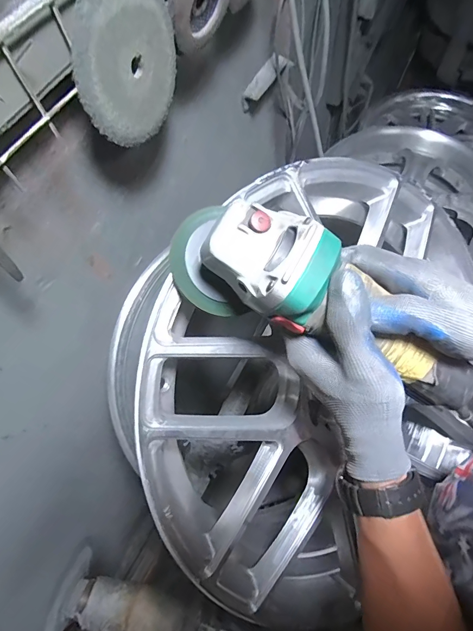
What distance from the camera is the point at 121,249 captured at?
1.725ft

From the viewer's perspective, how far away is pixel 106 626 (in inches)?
17.24

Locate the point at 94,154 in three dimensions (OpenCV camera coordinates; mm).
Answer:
(-159, -179, 417)

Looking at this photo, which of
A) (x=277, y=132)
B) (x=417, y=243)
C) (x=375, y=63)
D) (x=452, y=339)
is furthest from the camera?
(x=375, y=63)

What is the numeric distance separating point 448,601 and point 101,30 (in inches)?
19.94

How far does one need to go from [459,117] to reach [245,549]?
1478 mm

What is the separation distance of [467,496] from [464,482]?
1.9cm

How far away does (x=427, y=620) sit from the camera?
0.220 meters

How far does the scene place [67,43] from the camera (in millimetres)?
295

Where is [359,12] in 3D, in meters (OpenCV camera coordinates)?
(0.323, -0.782, 0.956)

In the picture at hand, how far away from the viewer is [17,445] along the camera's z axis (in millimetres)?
470

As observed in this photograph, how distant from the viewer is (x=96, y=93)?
322mm

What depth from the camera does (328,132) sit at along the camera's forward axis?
4.486 feet

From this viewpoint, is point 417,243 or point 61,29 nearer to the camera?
point 61,29

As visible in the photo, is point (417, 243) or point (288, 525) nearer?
point (288, 525)

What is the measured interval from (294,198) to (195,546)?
359 millimetres

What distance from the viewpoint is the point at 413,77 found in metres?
1.602

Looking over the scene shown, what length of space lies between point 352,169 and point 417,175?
0.609 metres

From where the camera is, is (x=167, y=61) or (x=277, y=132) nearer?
(x=167, y=61)

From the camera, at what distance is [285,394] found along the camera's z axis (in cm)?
37.8

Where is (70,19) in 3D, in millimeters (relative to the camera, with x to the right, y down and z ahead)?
(-124, -221, 287)

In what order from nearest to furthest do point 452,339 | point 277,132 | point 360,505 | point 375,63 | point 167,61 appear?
point 452,339
point 360,505
point 167,61
point 277,132
point 375,63

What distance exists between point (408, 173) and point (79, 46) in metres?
0.805
